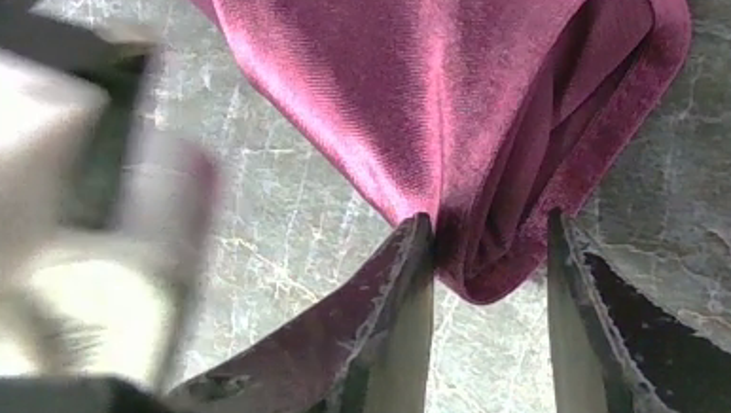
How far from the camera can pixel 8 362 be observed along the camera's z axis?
89 mm

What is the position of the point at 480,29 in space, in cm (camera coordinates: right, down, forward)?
(2.0, -3.1, 14.0)

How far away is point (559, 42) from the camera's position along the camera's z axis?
0.428 feet

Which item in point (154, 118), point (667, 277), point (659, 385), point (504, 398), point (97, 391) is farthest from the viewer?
point (154, 118)

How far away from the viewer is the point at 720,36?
13.4 cm

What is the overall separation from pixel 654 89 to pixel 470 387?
0.241ft

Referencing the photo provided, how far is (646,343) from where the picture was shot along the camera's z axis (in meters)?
0.086

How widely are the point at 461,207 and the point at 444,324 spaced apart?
0.044 m

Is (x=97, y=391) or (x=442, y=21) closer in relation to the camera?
(x=97, y=391)

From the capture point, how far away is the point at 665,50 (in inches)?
5.34

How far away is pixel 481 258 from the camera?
0.488 feet

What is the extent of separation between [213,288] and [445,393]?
76 millimetres

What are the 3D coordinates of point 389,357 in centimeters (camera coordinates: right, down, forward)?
(0.3, 1.6, 9.0)

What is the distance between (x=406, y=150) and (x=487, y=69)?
2.4 cm

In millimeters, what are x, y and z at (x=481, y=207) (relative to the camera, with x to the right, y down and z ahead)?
(20, 0, 141)

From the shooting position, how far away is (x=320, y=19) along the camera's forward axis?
0.553 ft

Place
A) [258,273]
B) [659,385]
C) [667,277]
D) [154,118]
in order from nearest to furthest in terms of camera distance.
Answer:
1. [659,385]
2. [667,277]
3. [258,273]
4. [154,118]

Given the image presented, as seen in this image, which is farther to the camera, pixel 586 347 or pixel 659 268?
pixel 659 268

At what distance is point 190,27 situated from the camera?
0.228m

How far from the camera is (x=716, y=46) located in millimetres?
134

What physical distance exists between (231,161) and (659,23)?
121mm

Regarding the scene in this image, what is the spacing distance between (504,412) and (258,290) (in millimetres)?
75

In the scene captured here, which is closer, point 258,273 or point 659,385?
point 659,385
